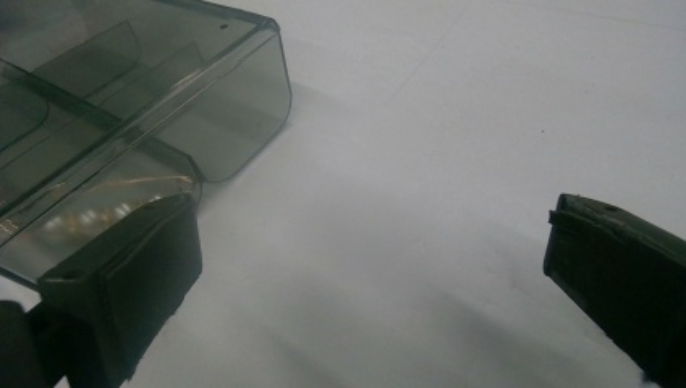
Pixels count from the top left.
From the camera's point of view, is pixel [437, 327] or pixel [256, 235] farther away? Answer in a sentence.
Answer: Between pixel [437, 327] and pixel [256, 235], the one that lies farther from the camera is pixel [256, 235].
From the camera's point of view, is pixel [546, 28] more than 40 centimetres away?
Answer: no
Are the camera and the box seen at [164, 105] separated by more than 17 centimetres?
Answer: no
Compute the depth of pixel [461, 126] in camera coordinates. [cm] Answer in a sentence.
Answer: The distance between the camera and pixel [461, 126] comes out to 16.4 centimetres.
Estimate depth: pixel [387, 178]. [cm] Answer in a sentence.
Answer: The distance from the camera to pixel [387, 178] is 14.7 centimetres.
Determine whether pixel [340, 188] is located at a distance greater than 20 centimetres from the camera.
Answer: no
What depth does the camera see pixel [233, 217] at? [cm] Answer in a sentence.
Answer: Pixel [233, 217] is at a depth of 14.0 centimetres.
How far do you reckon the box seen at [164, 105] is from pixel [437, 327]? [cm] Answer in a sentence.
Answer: The estimated distance from pixel [437, 327] to the box seen at [164, 105] is 11.4 centimetres.
